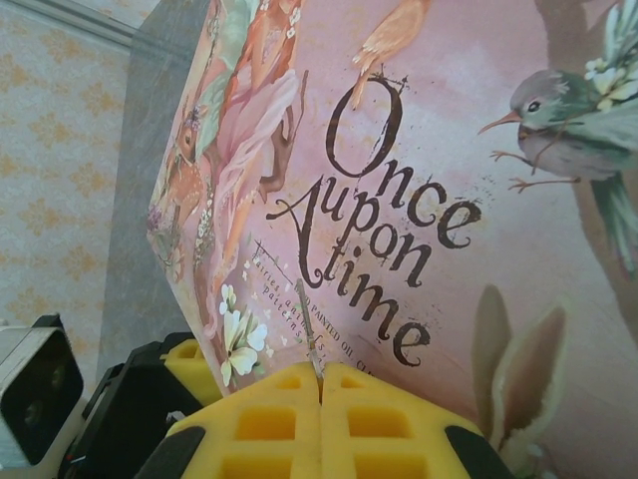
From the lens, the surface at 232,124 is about 16.1 cm away.
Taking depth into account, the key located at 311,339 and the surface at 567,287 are 7.0 cm apart.
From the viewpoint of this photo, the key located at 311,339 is 11.5 cm away.
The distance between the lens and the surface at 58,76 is 63.4 cm.
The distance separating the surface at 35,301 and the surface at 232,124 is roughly 64.2 cm.
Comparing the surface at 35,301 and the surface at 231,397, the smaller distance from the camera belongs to the surface at 231,397.
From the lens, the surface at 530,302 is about 7.2 cm away.
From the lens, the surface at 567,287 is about 6.7 cm away.
